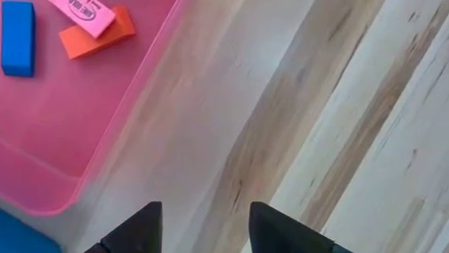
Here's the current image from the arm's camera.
**Question:** Determine whether the eraser at x=17, y=38 is wider than 5 centimetres. Yes or no?
**Answer:** No.

**Question:** What's the z-distance of the pink bin at x=122, y=112 from the camera? Report lengths in centimetres. Roughly is fine.
**Answer:** About 23 centimetres.

**Question:** Compute the depth of the eraser at x=17, y=38 in camera coordinates. Report lengths in centimetres. Roughly is fine.
**Answer:** About 22 centimetres.

**Question:** What is the length of the eraser at x=17, y=38 at its widest or tallest, whichever is longer? Report lengths in centimetres. Roughly is fine.
**Answer:** About 5 centimetres.

